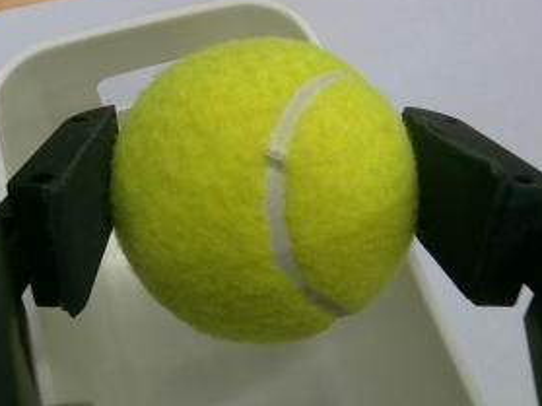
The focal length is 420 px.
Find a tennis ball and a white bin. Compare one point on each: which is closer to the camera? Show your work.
Tennis ball: at (263, 179), depth ≈ 7.6 cm
White bin: at (121, 356), depth ≈ 17.7 cm
Depths: 7.6 < 17.7
Closer: tennis ball
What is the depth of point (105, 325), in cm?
17.8
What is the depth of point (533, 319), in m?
0.074
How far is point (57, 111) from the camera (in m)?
0.145
